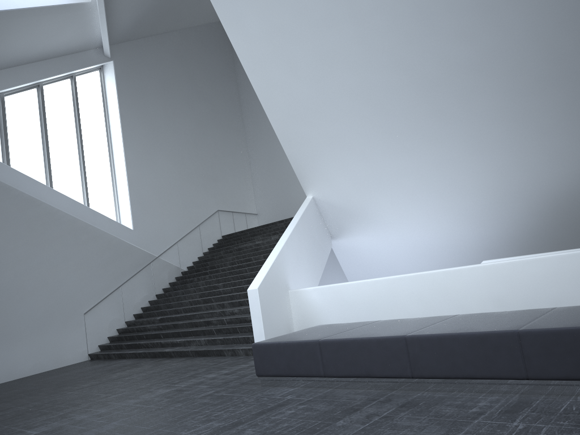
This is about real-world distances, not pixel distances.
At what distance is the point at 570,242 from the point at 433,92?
5.12 m

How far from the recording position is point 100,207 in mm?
16137

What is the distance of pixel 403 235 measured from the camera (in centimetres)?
1477

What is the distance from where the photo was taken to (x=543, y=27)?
7.90 m

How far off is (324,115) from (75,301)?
8444 millimetres

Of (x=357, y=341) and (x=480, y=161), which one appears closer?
(x=357, y=341)

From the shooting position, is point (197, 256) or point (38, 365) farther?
point (197, 256)

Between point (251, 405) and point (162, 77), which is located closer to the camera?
point (251, 405)

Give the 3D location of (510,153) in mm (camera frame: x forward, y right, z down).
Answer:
(10316, 4531, -1320)

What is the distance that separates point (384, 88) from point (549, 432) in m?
8.09

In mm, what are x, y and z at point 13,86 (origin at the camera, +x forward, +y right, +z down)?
(13395, -7363, -3497)

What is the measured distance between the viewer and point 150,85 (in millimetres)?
18693

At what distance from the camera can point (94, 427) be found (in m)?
5.79

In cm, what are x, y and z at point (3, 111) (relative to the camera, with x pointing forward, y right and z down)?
(1352, -772, -284)

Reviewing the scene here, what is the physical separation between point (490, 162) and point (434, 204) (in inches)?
91.8

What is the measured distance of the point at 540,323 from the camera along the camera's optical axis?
466cm

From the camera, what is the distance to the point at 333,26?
9.75 m

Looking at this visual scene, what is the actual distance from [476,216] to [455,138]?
2.71 metres

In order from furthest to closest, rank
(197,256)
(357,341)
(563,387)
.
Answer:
(197,256)
(357,341)
(563,387)

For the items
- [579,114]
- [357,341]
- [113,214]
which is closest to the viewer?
[357,341]

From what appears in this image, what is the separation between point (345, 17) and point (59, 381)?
920 centimetres

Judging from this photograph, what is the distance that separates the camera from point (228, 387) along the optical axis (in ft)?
22.6

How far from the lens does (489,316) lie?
567 centimetres
